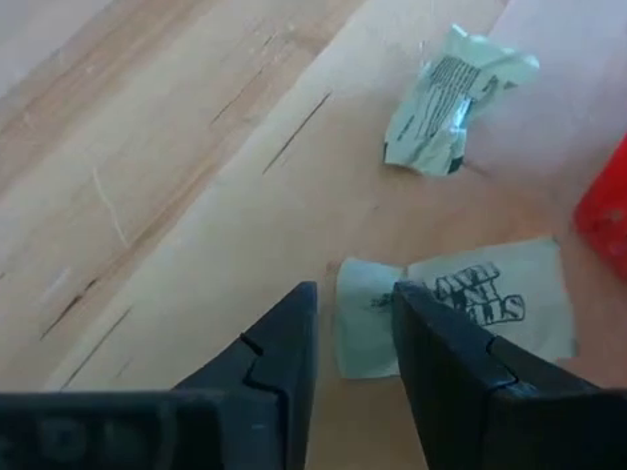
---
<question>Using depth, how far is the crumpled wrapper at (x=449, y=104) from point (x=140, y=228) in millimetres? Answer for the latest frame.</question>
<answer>roughly 94 millimeters</answer>
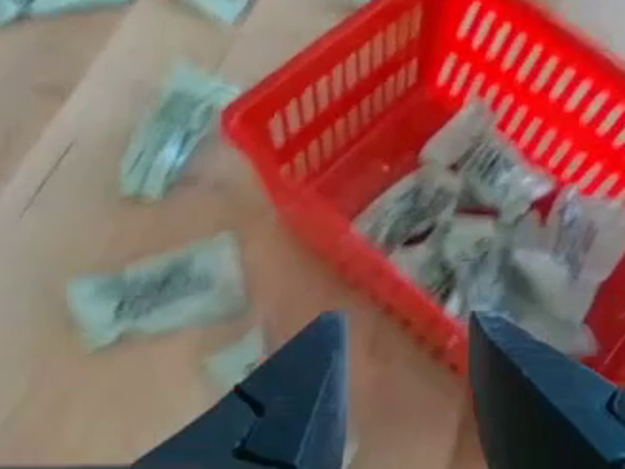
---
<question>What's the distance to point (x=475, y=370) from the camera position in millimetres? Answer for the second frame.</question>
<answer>I'd estimate 103 millimeters.</answer>
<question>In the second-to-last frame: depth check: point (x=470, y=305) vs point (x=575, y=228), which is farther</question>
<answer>Point (x=575, y=228) is the more distant one.</answer>
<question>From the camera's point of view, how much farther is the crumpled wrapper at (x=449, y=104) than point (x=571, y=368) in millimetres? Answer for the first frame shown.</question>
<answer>22 millimeters, approximately.</answer>
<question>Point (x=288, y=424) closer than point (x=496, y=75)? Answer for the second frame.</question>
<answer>yes</answer>
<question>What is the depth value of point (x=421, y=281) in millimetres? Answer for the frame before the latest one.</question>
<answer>105 millimeters or so.</answer>
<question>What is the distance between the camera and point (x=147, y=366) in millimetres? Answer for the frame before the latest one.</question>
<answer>100 millimeters, roughly.</answer>
